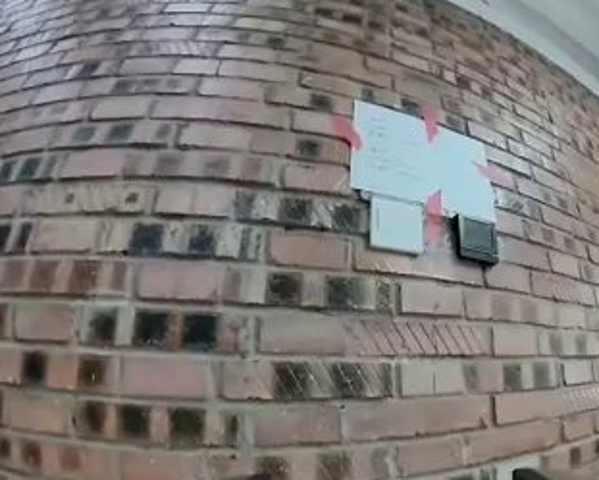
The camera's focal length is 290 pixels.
Prompt: In three-dimensional space, how far apart are the spot at pixel [480, 74] and the spot at pixel [222, 89], in inches?
Response: 26.4 inches

Prompt: Which is more close to camera, the spot at pixel [540, 388] or the spot at pixel [222, 89]?
Response: The spot at pixel [540, 388]

Prompt: How much distance separates the camera from the spot at pixel [536, 218], in inches?
Response: 20.4 inches

Prompt: i need the depth for the spot at pixel [480, 74]
[inches]
Response: 28.2 inches

